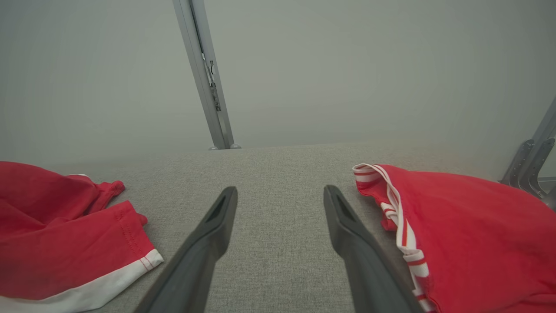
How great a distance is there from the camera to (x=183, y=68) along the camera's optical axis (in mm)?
613

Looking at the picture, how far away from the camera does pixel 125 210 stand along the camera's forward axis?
0.739 feet

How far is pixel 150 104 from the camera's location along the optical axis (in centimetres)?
67.5

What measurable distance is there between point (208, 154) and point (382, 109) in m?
0.527

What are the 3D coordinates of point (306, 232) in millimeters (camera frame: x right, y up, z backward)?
(31, -63, -227)

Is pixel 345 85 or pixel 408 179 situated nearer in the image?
pixel 408 179

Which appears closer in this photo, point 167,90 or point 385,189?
point 385,189

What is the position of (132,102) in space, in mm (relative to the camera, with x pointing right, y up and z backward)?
(-459, 226, -675)

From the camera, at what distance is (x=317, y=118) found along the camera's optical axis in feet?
2.207

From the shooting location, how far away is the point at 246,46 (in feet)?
1.898

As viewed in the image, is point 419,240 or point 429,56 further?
point 429,56

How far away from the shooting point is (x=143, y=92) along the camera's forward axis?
656 millimetres

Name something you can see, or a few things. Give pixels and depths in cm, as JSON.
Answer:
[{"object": "garment", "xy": [65, 235], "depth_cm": 18.4}]

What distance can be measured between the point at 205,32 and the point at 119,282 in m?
0.611

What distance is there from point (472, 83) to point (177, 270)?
32.47 inches

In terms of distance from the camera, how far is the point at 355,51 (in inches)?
22.22

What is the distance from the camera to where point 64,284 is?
0.559 feet

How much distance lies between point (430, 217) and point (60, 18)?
0.946 metres
